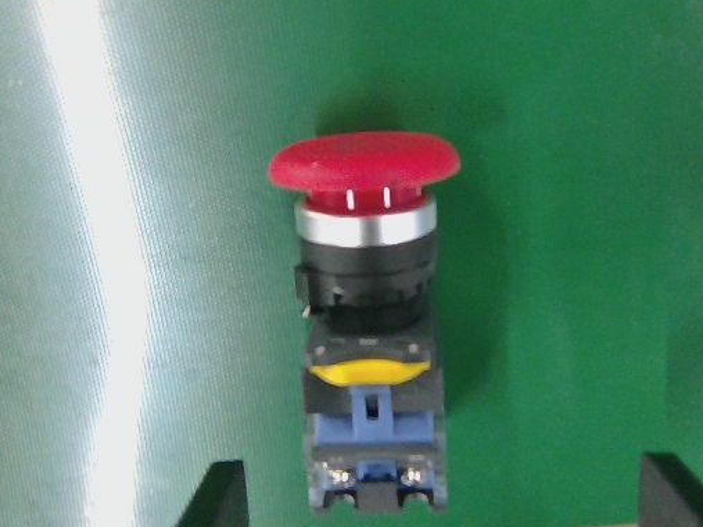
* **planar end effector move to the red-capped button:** Left: 1.6 cm, up: 7.4 cm.
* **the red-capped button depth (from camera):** 12.5 cm.
